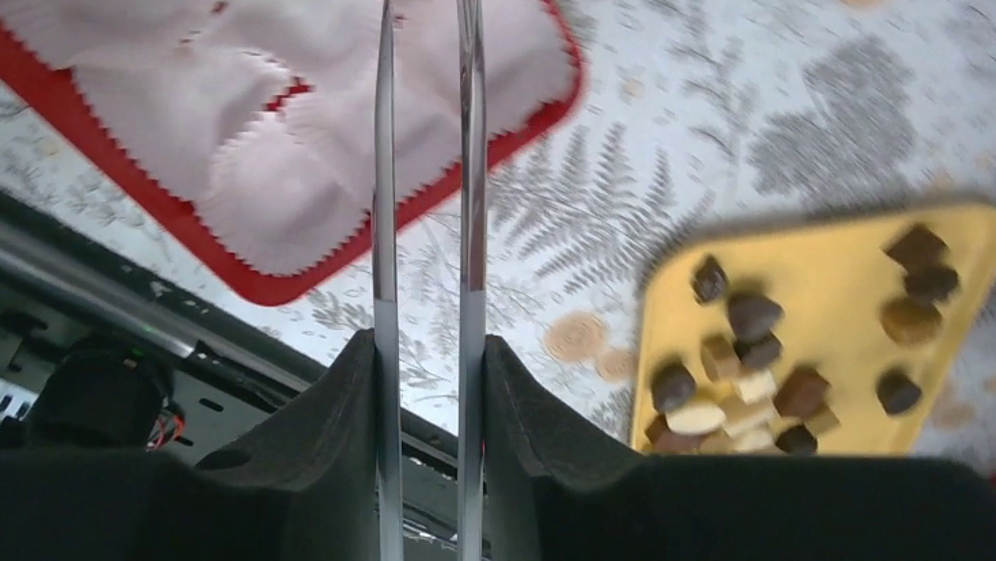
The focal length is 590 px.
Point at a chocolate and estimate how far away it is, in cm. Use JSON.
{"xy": [798, 400], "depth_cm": 39.9}
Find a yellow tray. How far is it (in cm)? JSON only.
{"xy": [822, 268], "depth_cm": 35.8}
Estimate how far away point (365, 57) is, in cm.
25.8
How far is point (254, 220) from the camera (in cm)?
28.9
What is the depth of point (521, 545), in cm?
6.8
